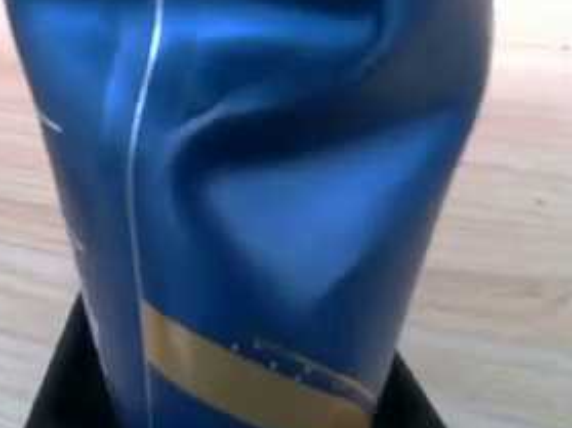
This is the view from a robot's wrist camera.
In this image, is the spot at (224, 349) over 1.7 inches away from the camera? Yes.
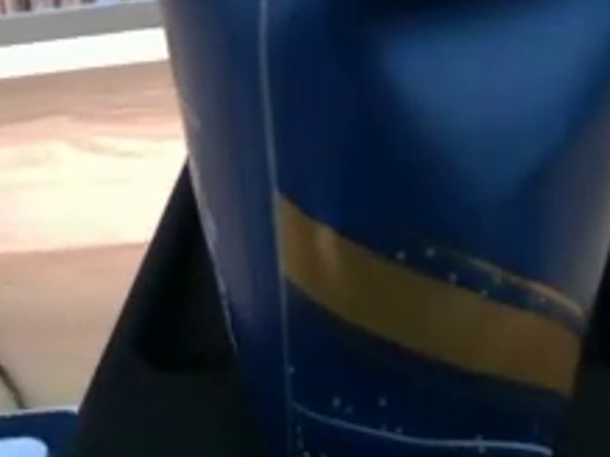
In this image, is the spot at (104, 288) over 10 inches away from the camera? Yes.
